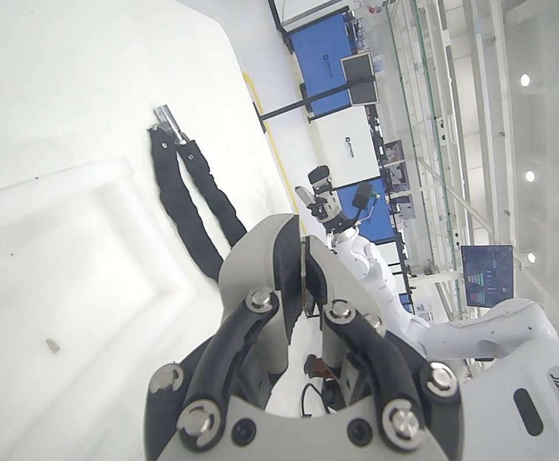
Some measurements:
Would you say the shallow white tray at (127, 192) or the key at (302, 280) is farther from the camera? The shallow white tray is farther.
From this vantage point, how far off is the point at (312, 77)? I'd estimate 388.3 centimetres.
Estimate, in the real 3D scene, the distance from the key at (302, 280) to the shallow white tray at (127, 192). My estimate is 23.3 centimetres.
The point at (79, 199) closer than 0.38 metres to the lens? Yes.
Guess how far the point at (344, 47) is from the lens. The point at (344, 47) sits about 362.1 centimetres away.
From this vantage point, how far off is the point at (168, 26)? About 45.5 centimetres.
